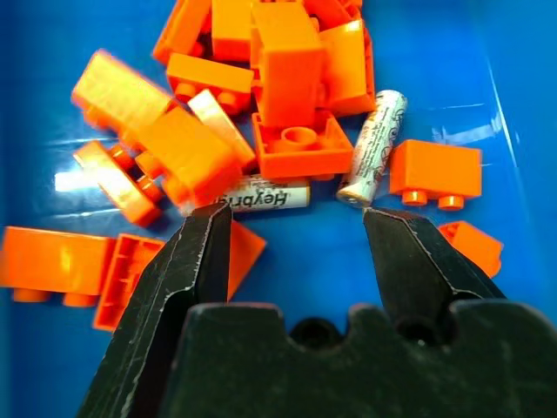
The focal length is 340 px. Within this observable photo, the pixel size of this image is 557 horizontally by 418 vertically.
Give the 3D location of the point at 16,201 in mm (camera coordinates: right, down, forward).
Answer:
(-88, -2, 116)

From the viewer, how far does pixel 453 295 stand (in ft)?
0.216

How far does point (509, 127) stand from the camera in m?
0.147

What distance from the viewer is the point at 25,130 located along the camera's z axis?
0.398 ft

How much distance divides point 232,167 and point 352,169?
4.6cm

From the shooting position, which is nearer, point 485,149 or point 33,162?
point 33,162

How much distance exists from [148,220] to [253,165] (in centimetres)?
4.0

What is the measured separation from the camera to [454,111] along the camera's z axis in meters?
0.150

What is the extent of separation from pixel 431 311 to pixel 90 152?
10.8 cm

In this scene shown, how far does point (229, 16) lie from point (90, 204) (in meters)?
0.083

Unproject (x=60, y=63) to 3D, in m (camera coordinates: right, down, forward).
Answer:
(-0.080, -0.055, 0.128)

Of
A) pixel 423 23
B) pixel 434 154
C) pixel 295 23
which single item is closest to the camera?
pixel 295 23

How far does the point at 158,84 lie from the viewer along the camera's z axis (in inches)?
5.18

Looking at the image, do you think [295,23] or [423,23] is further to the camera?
[423,23]

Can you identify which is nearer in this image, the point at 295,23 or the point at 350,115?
the point at 295,23

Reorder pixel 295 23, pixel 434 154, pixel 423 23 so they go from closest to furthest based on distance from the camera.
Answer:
pixel 295 23 → pixel 434 154 → pixel 423 23

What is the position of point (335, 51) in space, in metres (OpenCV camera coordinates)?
(0.023, -0.058, 0.127)

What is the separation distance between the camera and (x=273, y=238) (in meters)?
0.127

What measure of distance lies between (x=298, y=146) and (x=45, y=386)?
0.111m

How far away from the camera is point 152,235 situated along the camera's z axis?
0.397ft

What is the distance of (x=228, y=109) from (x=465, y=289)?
9.5 centimetres

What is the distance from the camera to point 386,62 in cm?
14.9

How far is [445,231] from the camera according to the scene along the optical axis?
0.133 m
